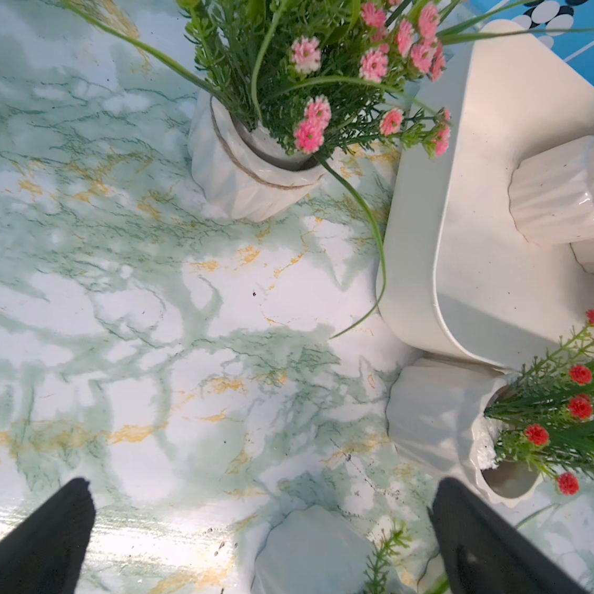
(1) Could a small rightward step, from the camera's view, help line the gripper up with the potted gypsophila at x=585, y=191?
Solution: yes
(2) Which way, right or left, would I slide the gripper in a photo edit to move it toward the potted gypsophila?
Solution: right
